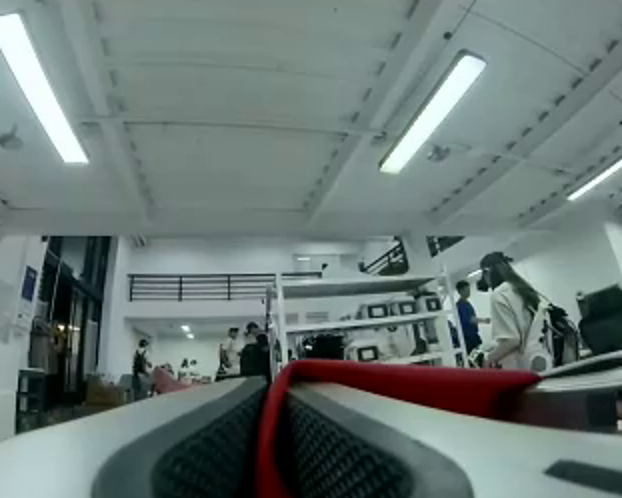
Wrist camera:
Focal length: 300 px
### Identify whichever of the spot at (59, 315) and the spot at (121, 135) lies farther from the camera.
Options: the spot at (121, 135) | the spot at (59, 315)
the spot at (59, 315)

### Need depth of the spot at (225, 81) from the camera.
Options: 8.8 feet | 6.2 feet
6.2 feet

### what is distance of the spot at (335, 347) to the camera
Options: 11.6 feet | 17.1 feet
11.6 feet

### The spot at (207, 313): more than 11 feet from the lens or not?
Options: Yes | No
Yes

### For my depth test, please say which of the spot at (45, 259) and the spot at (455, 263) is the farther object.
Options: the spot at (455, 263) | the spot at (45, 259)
the spot at (455, 263)

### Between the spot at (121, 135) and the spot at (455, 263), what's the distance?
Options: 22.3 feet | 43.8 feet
22.3 feet

